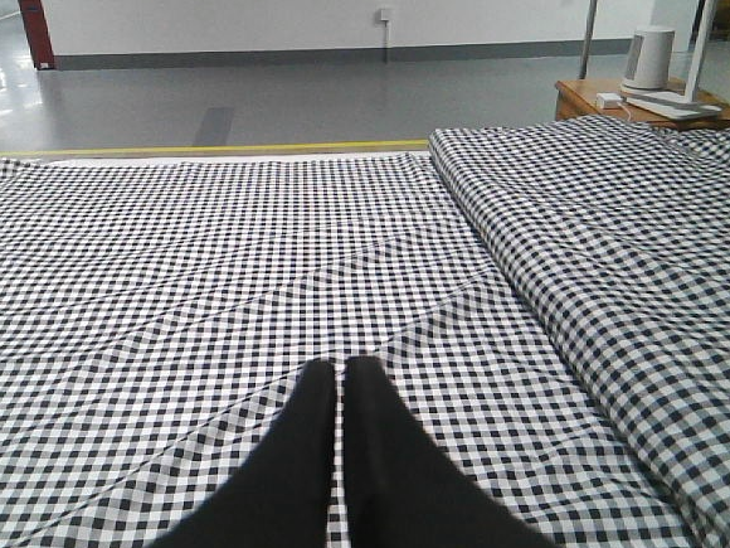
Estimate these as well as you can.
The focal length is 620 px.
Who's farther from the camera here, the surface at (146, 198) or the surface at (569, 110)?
surface at (569, 110)

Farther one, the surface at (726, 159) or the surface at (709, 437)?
surface at (726, 159)

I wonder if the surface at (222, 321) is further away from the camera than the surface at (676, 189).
No.

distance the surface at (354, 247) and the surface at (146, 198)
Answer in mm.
498

